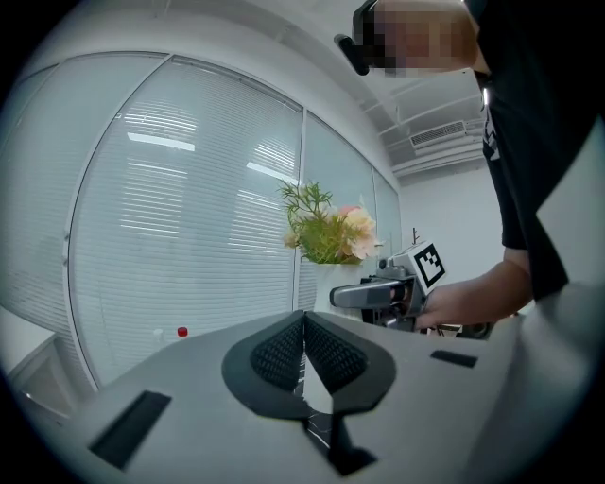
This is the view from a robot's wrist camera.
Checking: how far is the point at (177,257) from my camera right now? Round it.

roughly 0.46 meters

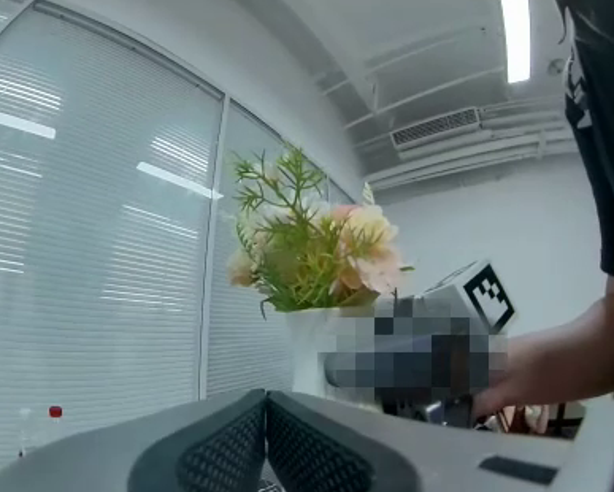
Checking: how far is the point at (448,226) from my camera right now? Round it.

roughly 2.52 meters

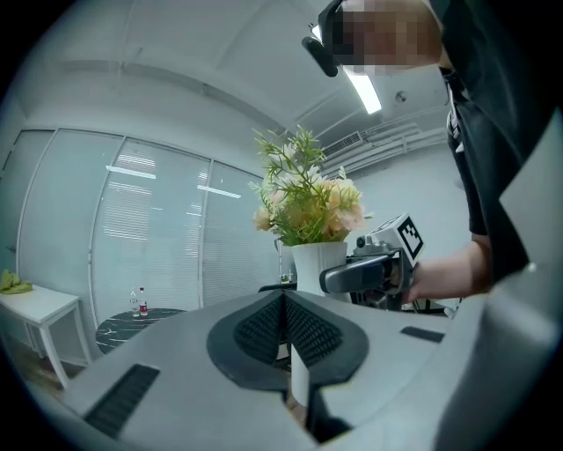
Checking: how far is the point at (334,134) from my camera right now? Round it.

roughly 2.25 meters

